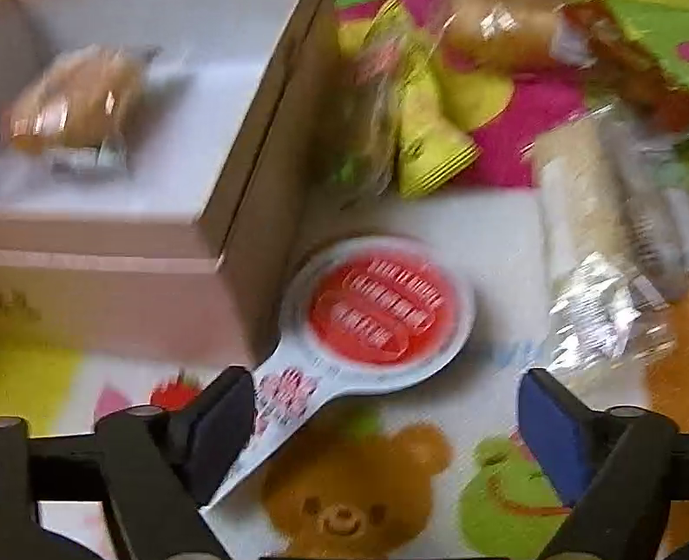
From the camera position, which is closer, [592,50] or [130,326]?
[130,326]

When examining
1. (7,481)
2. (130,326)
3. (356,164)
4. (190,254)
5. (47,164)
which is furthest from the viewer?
(47,164)

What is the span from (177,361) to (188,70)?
0.600 ft

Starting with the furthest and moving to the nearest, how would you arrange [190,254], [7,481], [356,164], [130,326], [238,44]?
[238,44], [356,164], [130,326], [190,254], [7,481]

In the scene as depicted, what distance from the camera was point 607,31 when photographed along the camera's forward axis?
25.4 cm

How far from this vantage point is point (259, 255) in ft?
0.655

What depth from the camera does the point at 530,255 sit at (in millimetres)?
229

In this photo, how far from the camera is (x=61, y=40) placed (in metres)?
0.319

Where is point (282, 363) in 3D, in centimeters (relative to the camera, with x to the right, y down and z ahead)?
(-1.8, 2.5, 19.2)

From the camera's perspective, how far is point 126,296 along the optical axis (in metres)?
0.179

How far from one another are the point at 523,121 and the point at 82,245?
0.671 feet

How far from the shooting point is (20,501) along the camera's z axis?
0.069 meters

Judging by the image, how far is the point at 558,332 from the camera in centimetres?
19.2

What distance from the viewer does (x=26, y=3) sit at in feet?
1.003

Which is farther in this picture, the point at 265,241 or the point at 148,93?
the point at 148,93

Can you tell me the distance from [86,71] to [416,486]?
24.1 centimetres

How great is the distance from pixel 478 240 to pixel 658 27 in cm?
22.6

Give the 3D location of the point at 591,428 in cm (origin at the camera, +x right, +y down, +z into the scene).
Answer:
(3.9, 2.4, 9.6)

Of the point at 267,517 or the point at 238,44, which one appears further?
the point at 238,44

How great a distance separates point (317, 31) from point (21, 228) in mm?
148

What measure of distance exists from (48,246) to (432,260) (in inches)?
4.75

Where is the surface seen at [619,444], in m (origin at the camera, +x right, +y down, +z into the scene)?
(0.039, 0.024, 0.085)

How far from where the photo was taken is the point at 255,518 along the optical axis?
0.173 meters
